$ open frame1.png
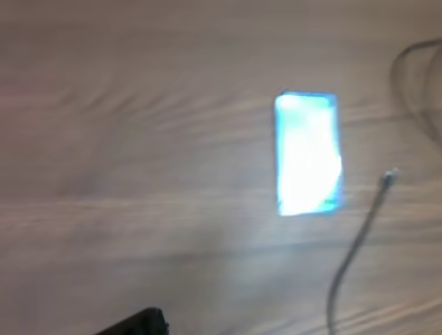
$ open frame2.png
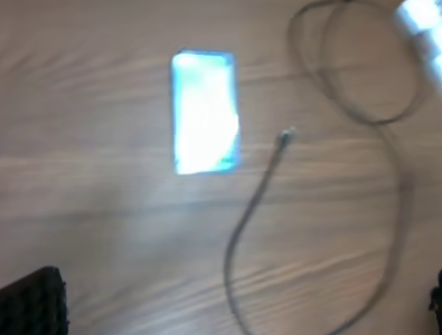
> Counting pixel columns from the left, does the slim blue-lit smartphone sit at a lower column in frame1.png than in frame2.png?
No.
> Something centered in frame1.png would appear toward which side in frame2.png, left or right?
Left.
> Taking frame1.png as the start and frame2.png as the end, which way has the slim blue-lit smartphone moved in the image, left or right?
Left.
